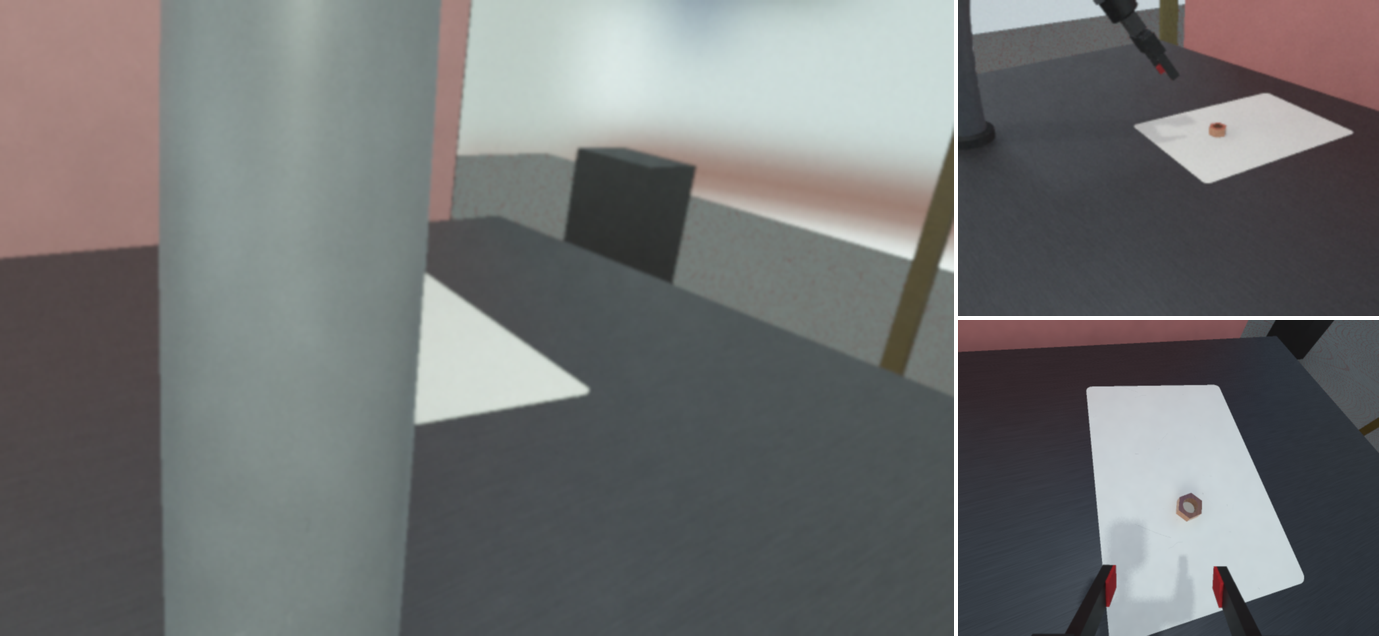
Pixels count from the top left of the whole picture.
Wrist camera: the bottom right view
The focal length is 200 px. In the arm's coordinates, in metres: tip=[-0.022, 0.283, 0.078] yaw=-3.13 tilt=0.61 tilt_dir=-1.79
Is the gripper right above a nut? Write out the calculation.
Nut: pixel (1193, 502)
Where the gripper would land if lowered straight down: (1149, 575)
Offset right in the image ≈ 0.058 m
Offset up in the image ≈ 0.093 m
Image right, in the arm's axes = (cos(yaw), sin(yaw)) = (cos(-3.13), sin(-3.13)) = (-1.000, -0.012)
Image up, in the arm's axes = (-sin(yaw), cos(yaw)) = (0.012, -1.000)
Move = offset right * image right + offset up * image up = 0.058 * (-1.000, -0.012) + 0.093 * (0.012, -1.000) = (-0.057, -0.094) m
Target = tip + move = (-0.022, 0.283) + (-0.057, -0.094) = (-0.079, 0.189) m
Distance to move = sqrt((-0.057)^2 + (-0.094)^2) = 0.110 m
Lined up (within 0.02 m)? 0.110 >= 0.02, so no
